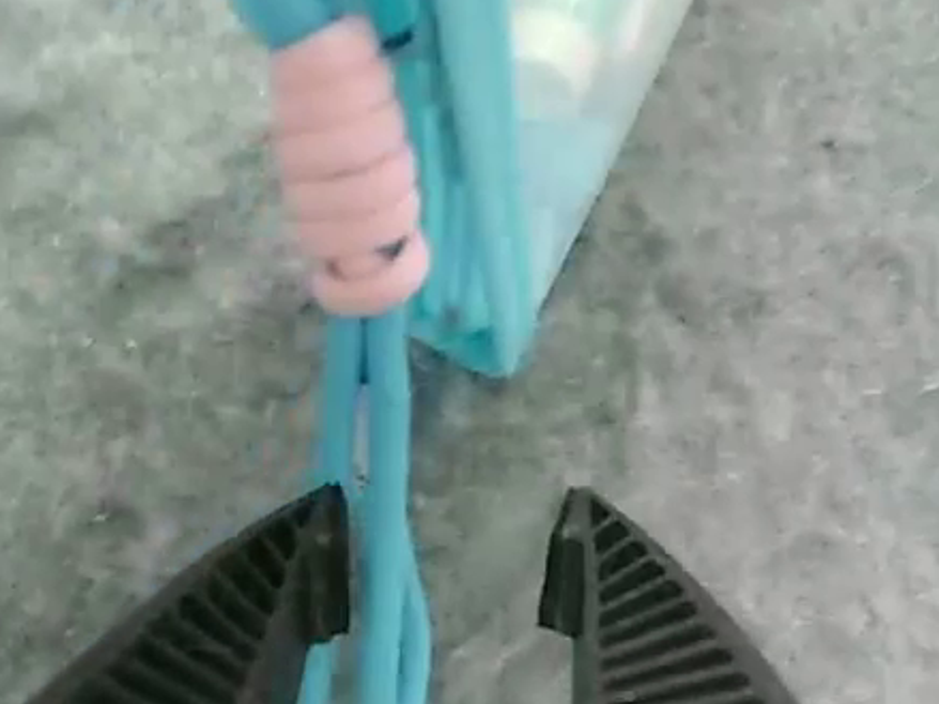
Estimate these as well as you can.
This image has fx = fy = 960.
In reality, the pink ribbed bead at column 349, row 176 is 0.6 in wide.
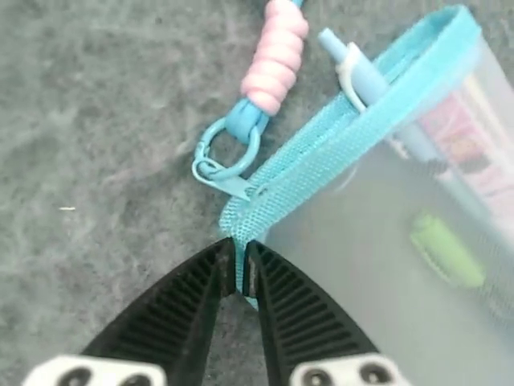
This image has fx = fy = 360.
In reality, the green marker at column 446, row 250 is 0.7 in wide.
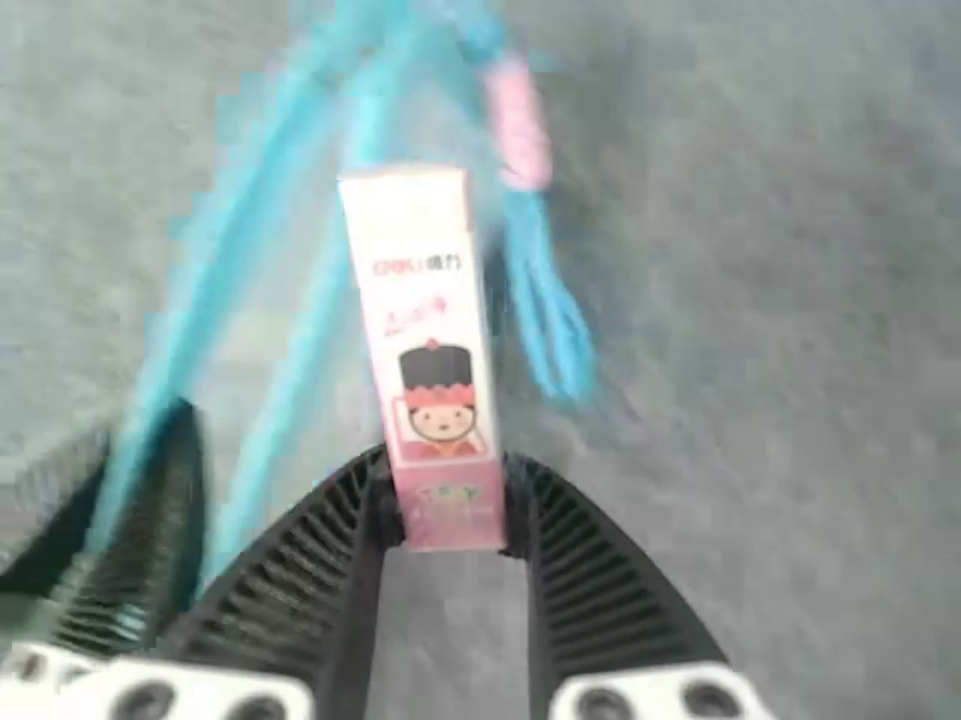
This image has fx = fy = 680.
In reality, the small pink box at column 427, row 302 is 0.8 in wide.
